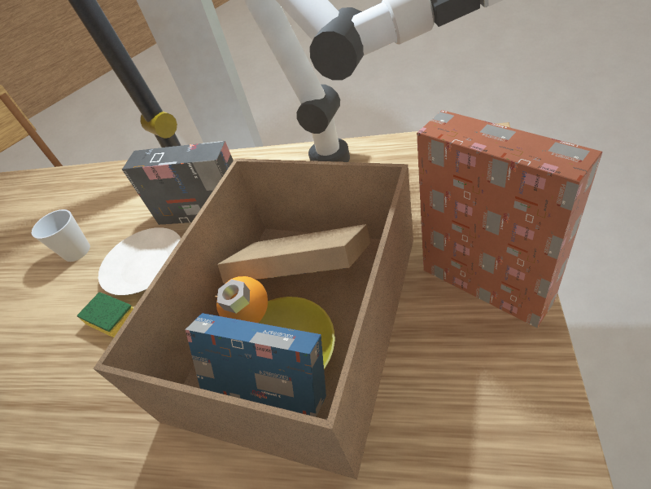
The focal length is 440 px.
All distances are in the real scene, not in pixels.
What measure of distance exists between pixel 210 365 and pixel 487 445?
36.0 cm

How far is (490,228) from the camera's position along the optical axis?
557mm

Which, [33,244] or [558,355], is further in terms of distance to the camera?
[33,244]

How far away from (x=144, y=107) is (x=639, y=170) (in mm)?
1939

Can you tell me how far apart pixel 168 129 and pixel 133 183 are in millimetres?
172

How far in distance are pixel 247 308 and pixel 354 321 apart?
6.77 inches

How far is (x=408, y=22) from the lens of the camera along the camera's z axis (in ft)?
1.879

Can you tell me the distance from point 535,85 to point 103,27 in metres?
2.291

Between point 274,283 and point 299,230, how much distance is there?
0.126m

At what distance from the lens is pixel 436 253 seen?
674 mm

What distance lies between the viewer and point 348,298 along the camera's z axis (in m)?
0.719

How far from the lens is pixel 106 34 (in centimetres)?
81.3

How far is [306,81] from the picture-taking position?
83.1 centimetres

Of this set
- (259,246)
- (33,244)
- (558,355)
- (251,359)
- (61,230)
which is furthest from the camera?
(33,244)

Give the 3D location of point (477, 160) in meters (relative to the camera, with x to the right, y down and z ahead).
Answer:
(0.173, -0.096, 0.499)

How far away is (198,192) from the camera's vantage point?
86.6 centimetres

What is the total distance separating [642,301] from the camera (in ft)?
4.772

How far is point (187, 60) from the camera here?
1.795m

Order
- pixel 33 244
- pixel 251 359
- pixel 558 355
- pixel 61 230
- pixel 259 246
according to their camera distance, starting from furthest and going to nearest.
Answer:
pixel 33 244, pixel 61 230, pixel 259 246, pixel 558 355, pixel 251 359

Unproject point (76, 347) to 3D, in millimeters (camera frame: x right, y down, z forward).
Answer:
(-436, 180, 765)

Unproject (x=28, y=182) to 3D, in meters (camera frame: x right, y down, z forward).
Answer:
(-0.807, -0.169, 1.188)

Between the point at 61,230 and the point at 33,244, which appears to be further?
the point at 33,244

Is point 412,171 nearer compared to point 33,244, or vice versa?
point 412,171
